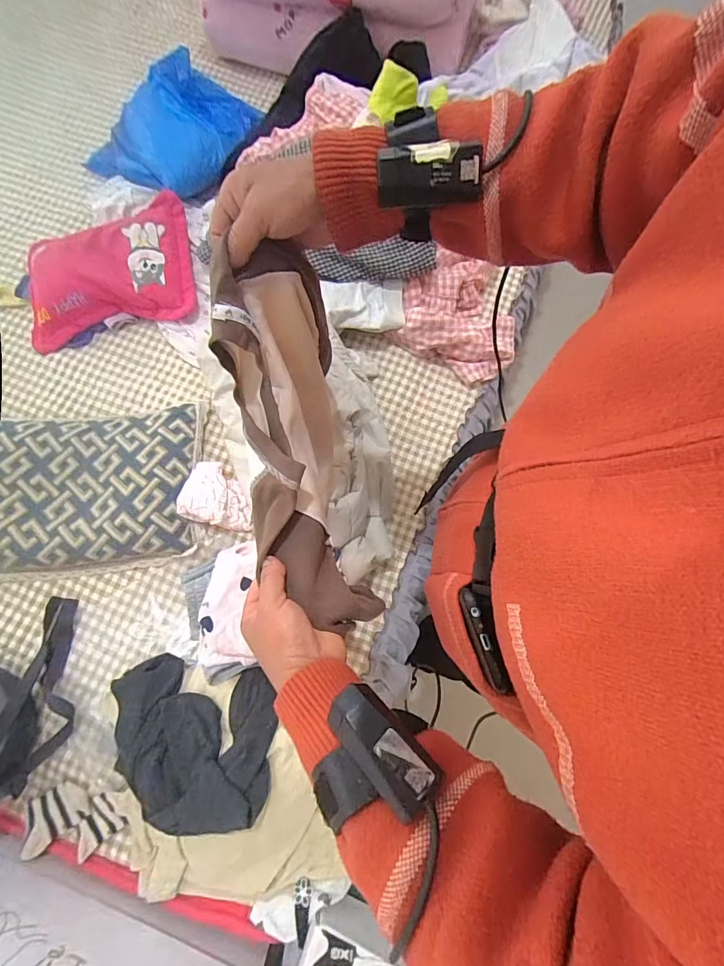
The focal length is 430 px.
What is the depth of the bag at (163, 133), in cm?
92.9
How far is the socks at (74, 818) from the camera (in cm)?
63.8
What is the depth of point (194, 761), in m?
0.574
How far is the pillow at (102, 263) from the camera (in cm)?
84.9
